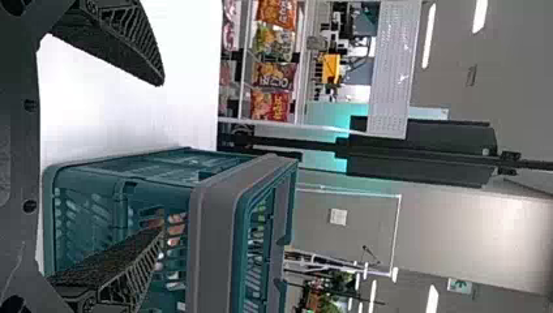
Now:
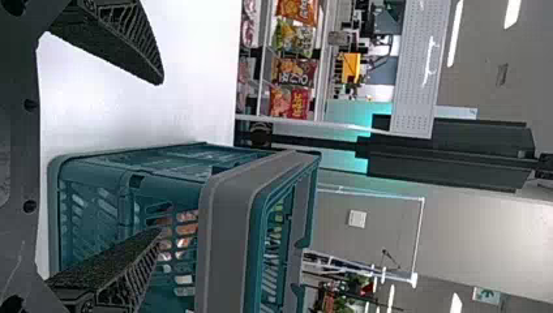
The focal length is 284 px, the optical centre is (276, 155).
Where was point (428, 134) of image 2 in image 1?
[402, 135]
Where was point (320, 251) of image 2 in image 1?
[303, 249]
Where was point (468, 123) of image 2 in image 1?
[439, 123]
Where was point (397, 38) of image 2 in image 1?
[374, 40]
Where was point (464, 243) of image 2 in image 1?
[439, 237]
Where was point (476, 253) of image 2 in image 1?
[449, 246]
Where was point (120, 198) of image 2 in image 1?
[115, 203]
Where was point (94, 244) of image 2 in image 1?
[88, 246]
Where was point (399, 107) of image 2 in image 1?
[375, 109]
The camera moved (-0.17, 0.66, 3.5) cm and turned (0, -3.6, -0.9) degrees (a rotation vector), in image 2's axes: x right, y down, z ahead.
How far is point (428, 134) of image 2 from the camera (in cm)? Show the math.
Match in image 1: (402, 135)
Lens distortion: small
Corrected for the turn = (402, 135) rotated by (0, 3.6, 0.9) degrees = (424, 137)
Parallax in x = 424 - 428 = -4 px, too small to triangulate
Depth by eye ≈ 137.0 cm
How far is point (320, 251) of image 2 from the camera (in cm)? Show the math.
Match in image 1: (303, 249)
Lens distortion: small
Corrected for the turn = (303, 249) rotated by (0, 3.6, 0.9) degrees = (320, 250)
Parallax in y = 250 - 251 = -1 px, too small to triangulate
Depth by eye ≈ 236.8 cm
